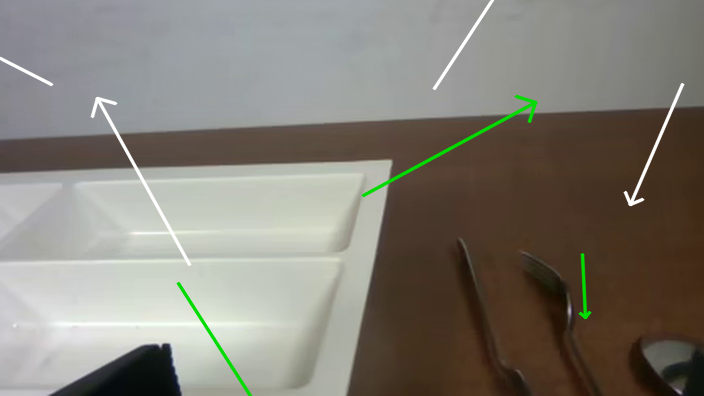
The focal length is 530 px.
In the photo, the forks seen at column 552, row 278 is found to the right of the gripper.
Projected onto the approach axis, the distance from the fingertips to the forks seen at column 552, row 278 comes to 23.0 cm.
